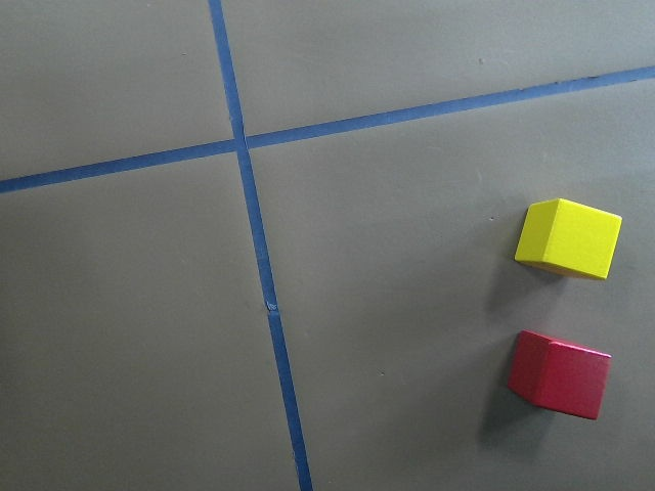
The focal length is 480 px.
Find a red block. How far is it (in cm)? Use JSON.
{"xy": [558, 373], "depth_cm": 33.9}
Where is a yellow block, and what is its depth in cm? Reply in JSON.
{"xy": [569, 237], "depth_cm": 34.0}
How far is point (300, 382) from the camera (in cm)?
37.8
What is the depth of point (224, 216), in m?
0.377
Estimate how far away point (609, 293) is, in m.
0.393
